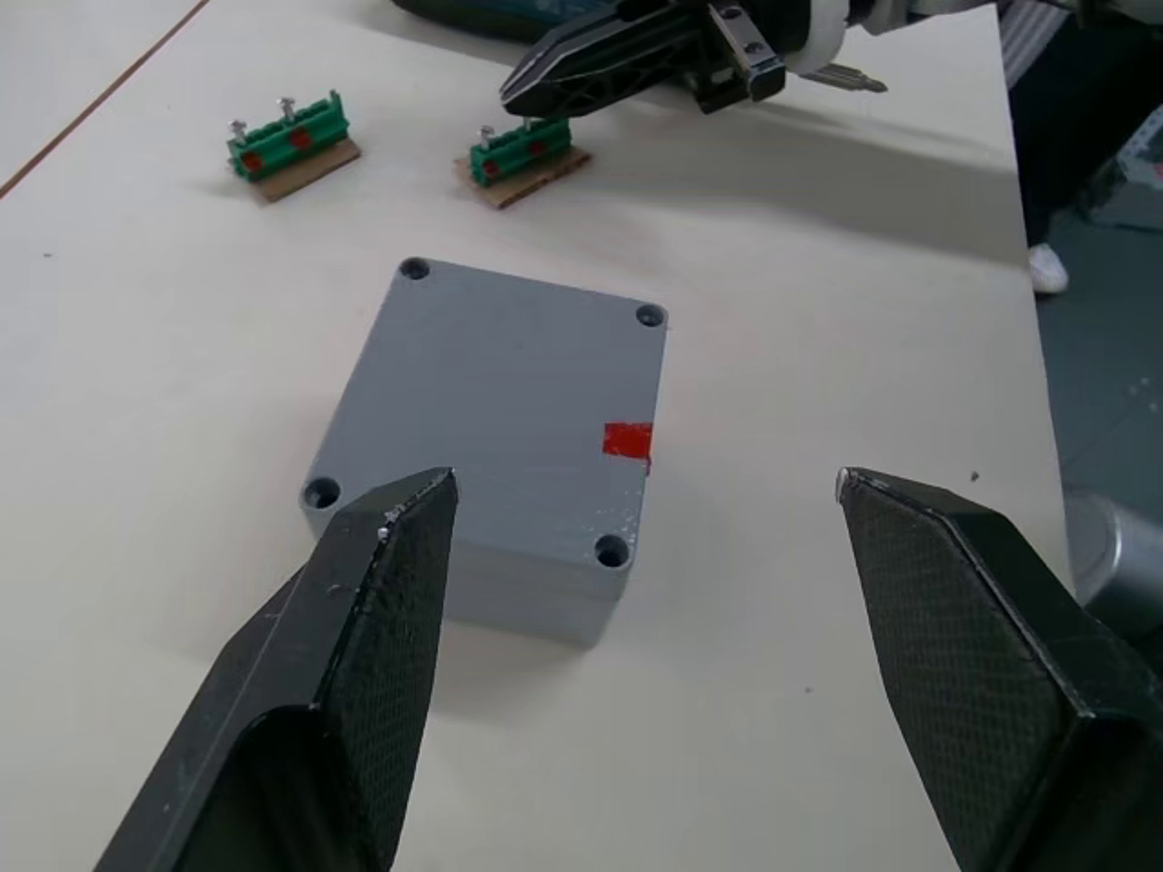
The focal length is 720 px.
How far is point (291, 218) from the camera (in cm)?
26.6
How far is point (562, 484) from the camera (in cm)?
15.6
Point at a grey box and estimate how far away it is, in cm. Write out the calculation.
Location: (506, 380)
Opposite edges: (334, 417), (644, 479)
Size in pixels = sqrt((644 - 334)^2 + (479 - 417)^2) = 316 px
Physical size ≈ 7.0 cm
Distance = focal length * physical size / size in pixels = 720 * 7.0 / 316 = 15.9 cm
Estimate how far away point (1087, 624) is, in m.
0.061
